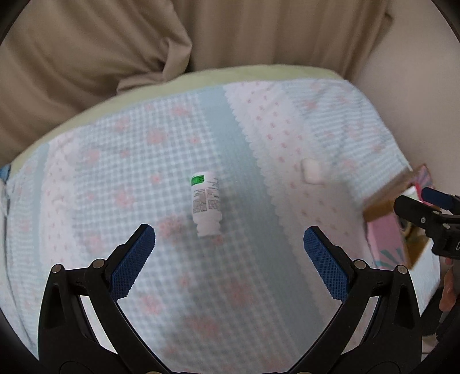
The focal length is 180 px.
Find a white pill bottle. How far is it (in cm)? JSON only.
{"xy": [206, 205], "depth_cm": 27.7}
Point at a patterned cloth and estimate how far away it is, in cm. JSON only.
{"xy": [115, 173], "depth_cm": 31.2}
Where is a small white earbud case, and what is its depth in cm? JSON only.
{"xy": [311, 170], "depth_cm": 34.3}
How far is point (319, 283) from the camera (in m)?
0.255
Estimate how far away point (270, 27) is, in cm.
43.7
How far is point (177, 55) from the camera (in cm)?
42.4
